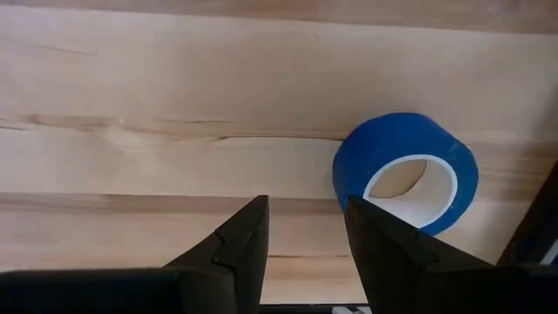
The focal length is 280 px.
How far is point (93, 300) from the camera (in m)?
0.035
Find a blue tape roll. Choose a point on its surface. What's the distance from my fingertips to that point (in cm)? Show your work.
Where the fingertips would meet: pixel (311, 205), depth ~ 10.9 cm
Blue tape roll: pixel (398, 138), depth ~ 12.1 cm
Ahead = object depth - fingertip depth = 12.1 - 10.9 = 1.2 cm
Right of the fingertips ~ 3.8 cm
Down from the fingertips ~ -2.7 cm
Straight-line distance = sqrt(ahead**2 + right**2 + down**2) = sqrt(1.2**2 + 3.8**2 + (-2.7)**2) = 4.8 cm
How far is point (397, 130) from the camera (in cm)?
12.5
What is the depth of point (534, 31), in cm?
11.7
